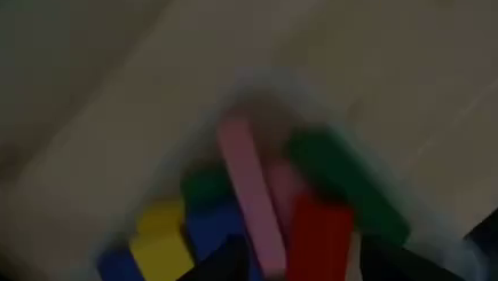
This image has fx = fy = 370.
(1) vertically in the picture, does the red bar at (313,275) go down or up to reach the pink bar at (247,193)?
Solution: up
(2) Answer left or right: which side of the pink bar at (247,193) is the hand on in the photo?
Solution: right
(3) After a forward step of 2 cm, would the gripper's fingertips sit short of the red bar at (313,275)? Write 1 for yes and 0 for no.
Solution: 1
